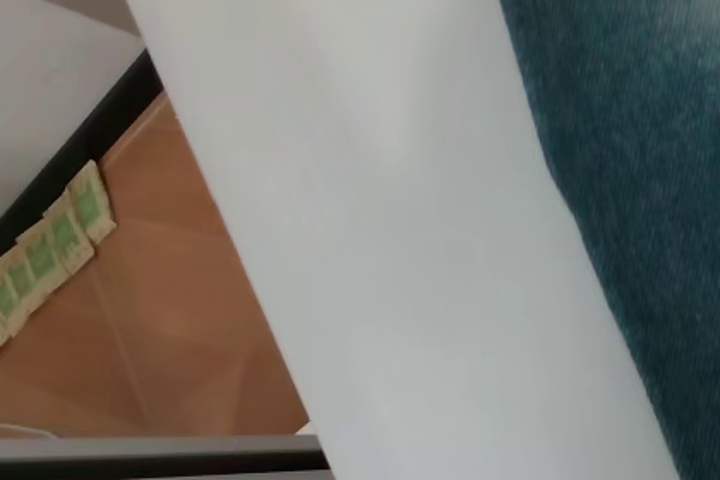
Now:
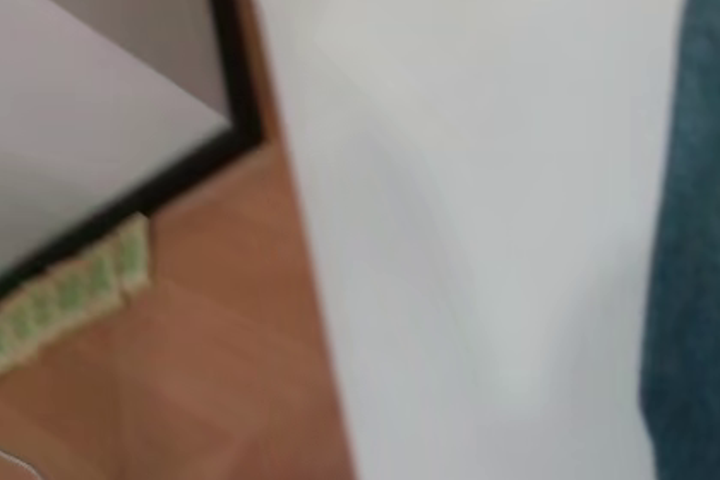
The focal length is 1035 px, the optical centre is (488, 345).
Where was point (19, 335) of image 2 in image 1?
[4, 309]
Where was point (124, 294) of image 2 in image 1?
[92, 243]
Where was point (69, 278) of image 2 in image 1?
[38, 242]
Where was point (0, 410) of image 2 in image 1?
[6, 386]
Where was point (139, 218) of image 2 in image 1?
[90, 165]
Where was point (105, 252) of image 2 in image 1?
[66, 208]
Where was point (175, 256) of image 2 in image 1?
[131, 193]
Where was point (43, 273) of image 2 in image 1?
[15, 244]
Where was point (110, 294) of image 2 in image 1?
[79, 246]
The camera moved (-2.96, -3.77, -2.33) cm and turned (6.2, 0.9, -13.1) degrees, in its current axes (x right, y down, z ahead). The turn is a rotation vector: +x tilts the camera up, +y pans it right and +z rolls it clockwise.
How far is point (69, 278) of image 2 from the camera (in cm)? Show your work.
Same point in image 1: (38, 242)
Lens distortion: small
With the camera's turn undone = (38, 242) rotated by (-6.2, -0.9, 13.1) degrees = (46, 252)
Parallax in y = 252 − 278 = -26 px
Pixels from centre = 252 − 345 = -93 px
Depth = (focal length × move down − pixels from centre × move ahead) ÷ parallax = (1035 × (-3.77) − (-93) × (-2.33)) ÷ (-26) = (-3901.95 − 216.69) ÷ (-26) = -4118.64 ÷ (-26) = 158.4 cm
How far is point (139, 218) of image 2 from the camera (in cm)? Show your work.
Same point in image 1: (90, 165)
Lens distortion: small
With the camera's turn undone = (90, 165) rotated by (-6.2, -0.9, 13.1) degrees = (117, 191)
Parallax in y = 191 − 218 = -27 px
Pixels from centre = 191 − 345 = -154 px
Depth = (focal length × move down − pixels from centre × move ahead) ÷ parallax = (1035 × (-3.77) − (-154) × (-2.33)) ÷ (-27) = (-3901.95 − 358.82) ÷ (-27) = -4260.77 ÷ (-27) = 157.8 cm
